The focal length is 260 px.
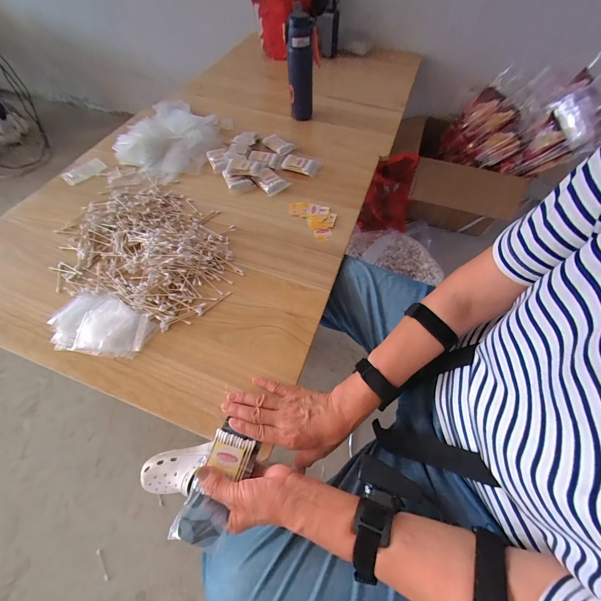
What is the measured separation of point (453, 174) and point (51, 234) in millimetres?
1283

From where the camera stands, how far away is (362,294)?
1.656ft

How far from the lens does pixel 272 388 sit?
1.304ft

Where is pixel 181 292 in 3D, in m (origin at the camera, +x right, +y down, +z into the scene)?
(-0.219, -0.015, 0.487)

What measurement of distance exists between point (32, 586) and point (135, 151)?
3.645 feet

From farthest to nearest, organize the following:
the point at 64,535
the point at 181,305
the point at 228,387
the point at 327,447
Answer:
the point at 64,535, the point at 181,305, the point at 228,387, the point at 327,447

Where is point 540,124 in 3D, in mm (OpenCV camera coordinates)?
(808, -591, 891)

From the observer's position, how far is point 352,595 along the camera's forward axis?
296mm

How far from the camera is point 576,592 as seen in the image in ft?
0.58

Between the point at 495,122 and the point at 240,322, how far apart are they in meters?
1.19

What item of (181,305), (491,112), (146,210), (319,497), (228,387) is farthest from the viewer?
(491,112)

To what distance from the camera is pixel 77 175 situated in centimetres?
67.1

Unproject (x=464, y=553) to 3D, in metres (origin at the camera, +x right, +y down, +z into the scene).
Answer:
(0.147, 0.226, 0.236)

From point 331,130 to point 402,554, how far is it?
0.92 m

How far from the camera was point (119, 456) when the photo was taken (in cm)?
81.9

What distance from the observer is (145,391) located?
409 mm

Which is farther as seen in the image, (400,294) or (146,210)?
(146,210)

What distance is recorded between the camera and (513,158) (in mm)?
955

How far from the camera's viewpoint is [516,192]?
1.06 meters

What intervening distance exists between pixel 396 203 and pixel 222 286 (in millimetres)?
995

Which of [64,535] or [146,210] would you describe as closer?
[146,210]

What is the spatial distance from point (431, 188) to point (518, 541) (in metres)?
1.11

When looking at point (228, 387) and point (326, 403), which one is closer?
point (326, 403)
